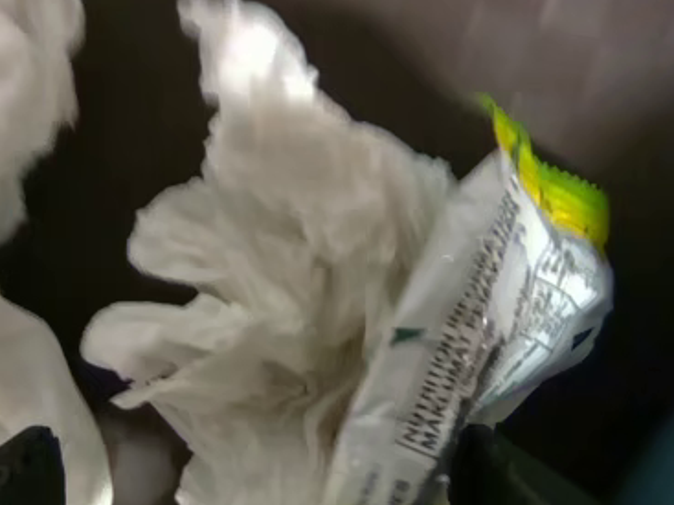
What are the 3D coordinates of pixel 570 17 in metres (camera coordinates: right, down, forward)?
(0.043, -0.044, 0.117)

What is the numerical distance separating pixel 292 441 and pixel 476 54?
0.252ft

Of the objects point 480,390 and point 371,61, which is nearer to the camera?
point 480,390

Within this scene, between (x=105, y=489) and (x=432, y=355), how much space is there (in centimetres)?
6.9

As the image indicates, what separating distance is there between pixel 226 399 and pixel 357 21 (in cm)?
7.1

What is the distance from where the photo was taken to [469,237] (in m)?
0.072

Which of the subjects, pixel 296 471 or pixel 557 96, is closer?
pixel 296 471

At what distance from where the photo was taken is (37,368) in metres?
0.092

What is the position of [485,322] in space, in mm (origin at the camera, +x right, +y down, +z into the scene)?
(17, 8, 73)

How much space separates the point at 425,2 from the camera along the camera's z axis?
4.42 inches

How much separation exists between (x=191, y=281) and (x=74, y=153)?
3.9 centimetres

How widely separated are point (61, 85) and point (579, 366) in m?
0.108

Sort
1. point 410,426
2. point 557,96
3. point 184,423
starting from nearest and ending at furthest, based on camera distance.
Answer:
point 410,426
point 184,423
point 557,96

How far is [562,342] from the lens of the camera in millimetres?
87

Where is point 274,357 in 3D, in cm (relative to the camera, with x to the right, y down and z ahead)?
(-1.0, 1.6, 8.9)

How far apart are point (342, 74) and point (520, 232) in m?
0.053

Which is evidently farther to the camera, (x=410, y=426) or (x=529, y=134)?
(x=529, y=134)

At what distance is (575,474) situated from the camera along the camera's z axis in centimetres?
12.6

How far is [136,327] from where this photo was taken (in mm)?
91

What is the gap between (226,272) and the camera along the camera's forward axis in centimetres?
8.8

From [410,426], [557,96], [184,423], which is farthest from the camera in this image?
[557,96]

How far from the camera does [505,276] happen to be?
7.3cm

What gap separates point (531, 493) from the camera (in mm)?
75
